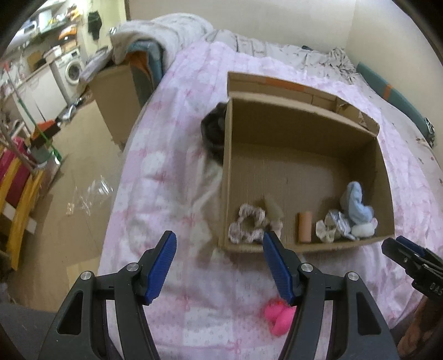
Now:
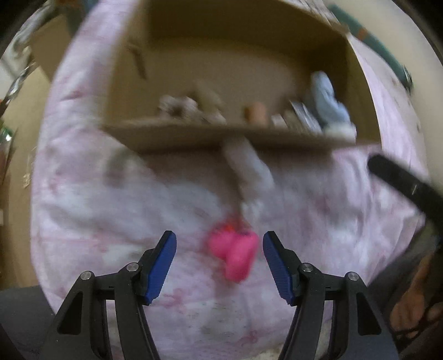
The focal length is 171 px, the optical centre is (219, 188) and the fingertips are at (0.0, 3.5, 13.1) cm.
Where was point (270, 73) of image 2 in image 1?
[317, 181]
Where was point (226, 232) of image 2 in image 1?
[277, 305]
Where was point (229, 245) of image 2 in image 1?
[278, 313]
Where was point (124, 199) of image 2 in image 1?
[208, 278]
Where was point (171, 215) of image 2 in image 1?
[241, 292]
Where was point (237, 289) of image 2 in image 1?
[277, 341]
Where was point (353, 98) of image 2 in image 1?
[376, 195]
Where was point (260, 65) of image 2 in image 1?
[310, 174]
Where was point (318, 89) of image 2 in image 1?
[351, 198]
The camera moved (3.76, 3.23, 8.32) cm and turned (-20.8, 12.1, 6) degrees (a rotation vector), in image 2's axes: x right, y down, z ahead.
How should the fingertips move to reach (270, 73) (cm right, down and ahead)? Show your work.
Match in image 1: (317, 181)
Lens distortion: too large to triangulate
Depth ≈ 19.8 cm
Right of the camera ≈ 7.4 cm
Down from the camera ≈ -16.6 cm
Offset = (right, down, depth) - fingertips = (7.4, -16.6, 19.8) - (0.0, 3.5, 13.1) = (7.4, -20.1, 6.7) cm
Would the fingertips close on that exact spot? no
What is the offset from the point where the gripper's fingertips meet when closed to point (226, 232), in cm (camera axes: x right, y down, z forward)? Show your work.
Match in image 1: (277, 305)
Lens distortion: too large to triangulate
Depth ≈ 14.1 cm
Right of the camera = (x - centre x) · depth / focal length = (226 - 219) · 14.1 / 171 = 0.6 cm
Down from the camera = (y - centre y) · depth / focal length = (232 - 188) · 14.1 / 171 = 3.6 cm
Offset = (right, down, depth) - fingertips = (0.6, 3.6, 14.1) - (0.0, 3.5, 13.1) = (0.6, 0.1, 1.0) cm
Would the fingertips close on that exact spot? maybe
